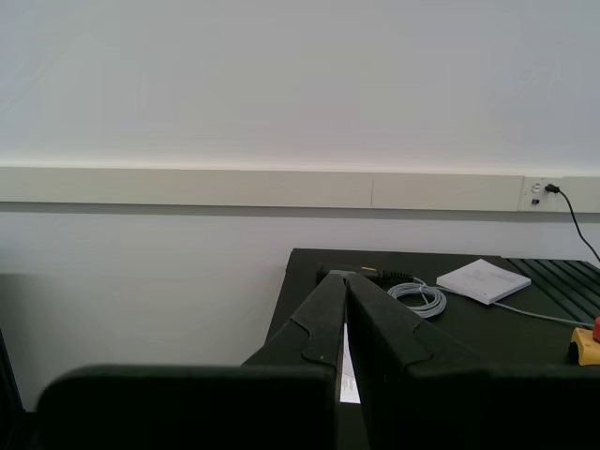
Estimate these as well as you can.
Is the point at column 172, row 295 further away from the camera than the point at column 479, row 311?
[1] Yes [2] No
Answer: 1
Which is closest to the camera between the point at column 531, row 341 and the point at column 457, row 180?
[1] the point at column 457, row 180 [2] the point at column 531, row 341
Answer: 2
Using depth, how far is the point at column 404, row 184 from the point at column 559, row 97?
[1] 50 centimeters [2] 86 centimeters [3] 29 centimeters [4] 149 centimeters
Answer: 3
